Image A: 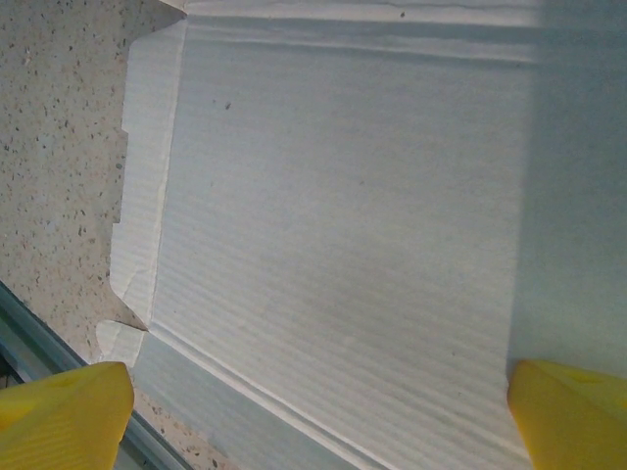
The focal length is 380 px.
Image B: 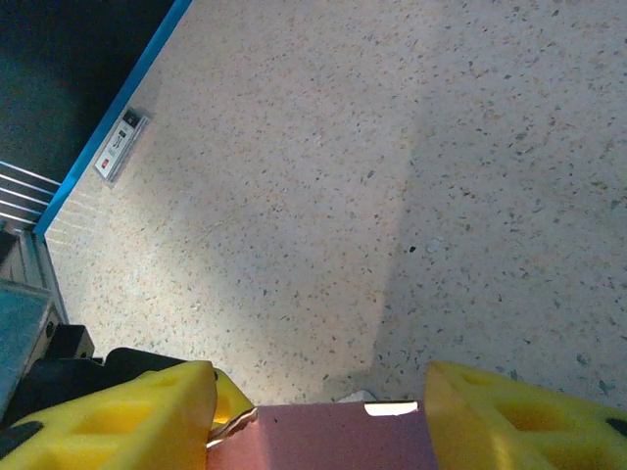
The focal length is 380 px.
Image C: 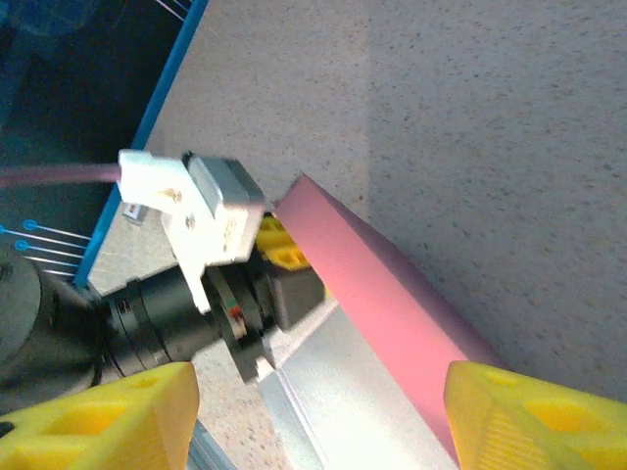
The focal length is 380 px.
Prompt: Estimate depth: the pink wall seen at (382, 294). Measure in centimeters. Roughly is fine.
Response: 17

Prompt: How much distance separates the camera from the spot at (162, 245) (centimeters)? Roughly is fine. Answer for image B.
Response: 35

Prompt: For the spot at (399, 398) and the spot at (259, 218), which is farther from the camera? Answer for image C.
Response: spot at (399, 398)

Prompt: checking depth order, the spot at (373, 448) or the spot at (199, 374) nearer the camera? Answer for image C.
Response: spot at (373, 448)

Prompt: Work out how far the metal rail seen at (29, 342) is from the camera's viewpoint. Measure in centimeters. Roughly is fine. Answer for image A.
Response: 24

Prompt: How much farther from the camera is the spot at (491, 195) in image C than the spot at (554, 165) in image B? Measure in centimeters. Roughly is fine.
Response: 9

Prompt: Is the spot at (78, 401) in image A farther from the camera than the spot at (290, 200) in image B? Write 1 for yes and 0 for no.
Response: 0

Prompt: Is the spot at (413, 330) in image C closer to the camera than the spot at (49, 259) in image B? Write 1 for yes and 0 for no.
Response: 1

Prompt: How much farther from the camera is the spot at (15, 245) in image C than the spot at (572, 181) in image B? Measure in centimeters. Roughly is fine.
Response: 44

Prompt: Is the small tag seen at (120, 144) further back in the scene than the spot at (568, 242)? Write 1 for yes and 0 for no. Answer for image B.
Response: 1

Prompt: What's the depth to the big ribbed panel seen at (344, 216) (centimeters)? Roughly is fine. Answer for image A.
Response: 12

